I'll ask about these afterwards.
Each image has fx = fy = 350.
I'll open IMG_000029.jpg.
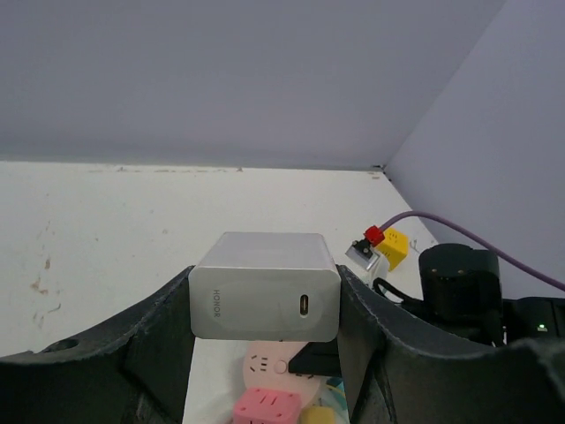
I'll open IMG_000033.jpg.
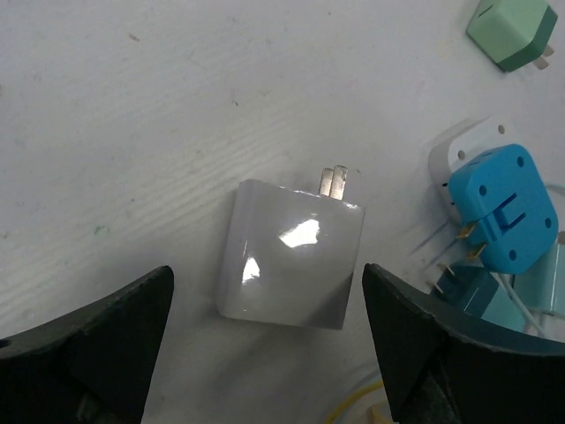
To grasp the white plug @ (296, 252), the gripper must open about 5.8 centimetres.
